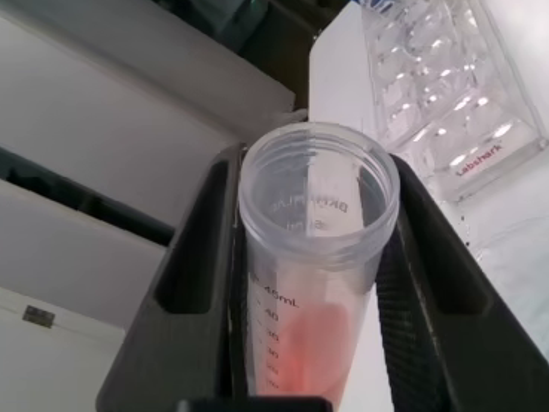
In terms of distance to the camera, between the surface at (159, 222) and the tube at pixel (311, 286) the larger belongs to the surface at (159, 222).
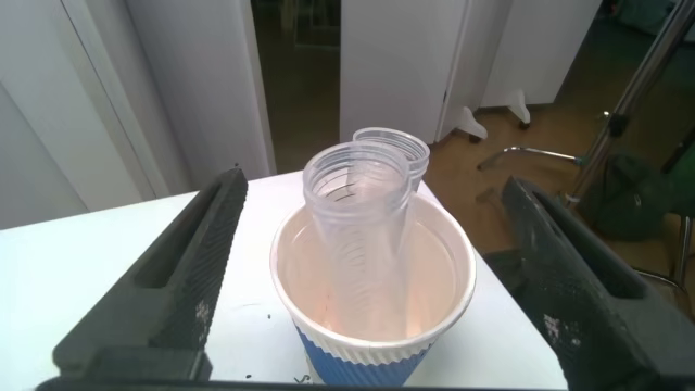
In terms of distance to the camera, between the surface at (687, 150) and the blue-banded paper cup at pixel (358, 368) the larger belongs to the surface at (687, 150).
